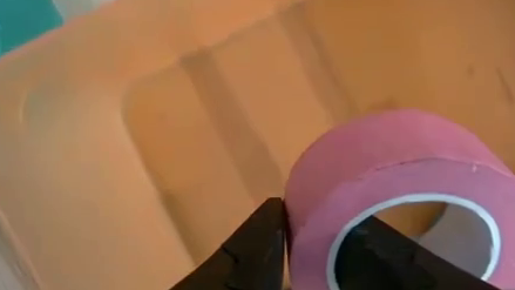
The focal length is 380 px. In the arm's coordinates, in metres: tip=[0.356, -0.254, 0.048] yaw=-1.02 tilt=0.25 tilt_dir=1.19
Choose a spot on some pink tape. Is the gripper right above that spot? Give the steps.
Pink tape: at (408, 189)
Going straight down, the gripper lands at: (310, 212)
Error right in the picture: about 0.022 m
Error up in the picture: about 0.013 m
Picture right, in the arm's axes = (cos(yaw), sin(yaw)) = (cos(-1.02), sin(-1.02)) = (0.523, -0.852)
Picture up, in the arm's axes = (-sin(yaw), cos(yaw)) = (0.852, 0.523)
Move = error right * picture right + error up * picture up = 0.022 * (0.523, -0.852) + 0.013 * (0.852, 0.523) = (0.023, -0.012) m
New position = tip + move = (0.356, -0.254) + (0.023, -0.012) = (0.379, -0.266) m
Length of the move = sqrt(0.023^2 + (-0.012)^2) = 0.026 m
Lined up (within 0.02 m)? 0.026 >= 0.02, so no
